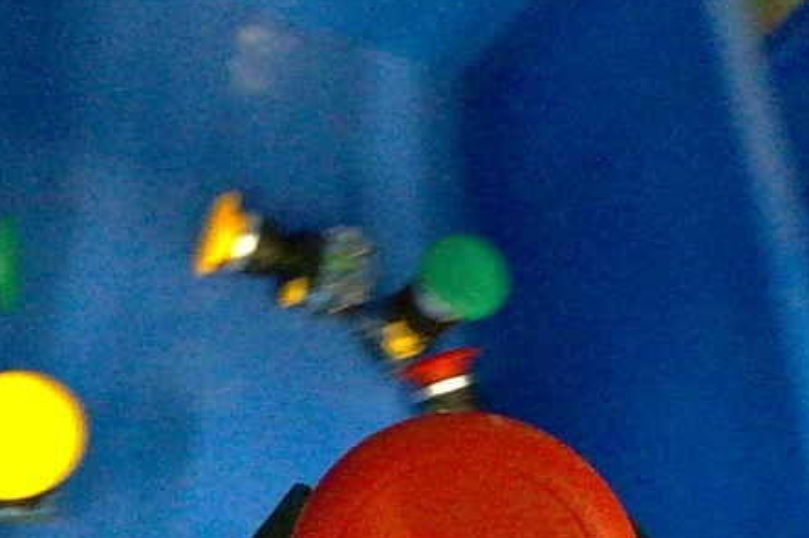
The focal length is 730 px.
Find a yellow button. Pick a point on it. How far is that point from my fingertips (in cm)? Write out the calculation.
Where the fingertips would meet: at (440, 509), depth ≈ 10.2 cm
Yellow button: at (13, 430), depth ≈ 20.7 cm
Forward = object depth − fingertip depth = 20.7 − 10.2 = 10.5 cm
Right of the fingertips ≈ -11.2 cm
Down from the fingertips ≈ 0.0 cm
Total distance = √(forward² + right² + down²) = √(10.5² + (-11.2)² + 0.0²) = 15.4 cm
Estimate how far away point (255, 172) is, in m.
0.358
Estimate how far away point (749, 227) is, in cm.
25.1
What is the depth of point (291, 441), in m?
0.309
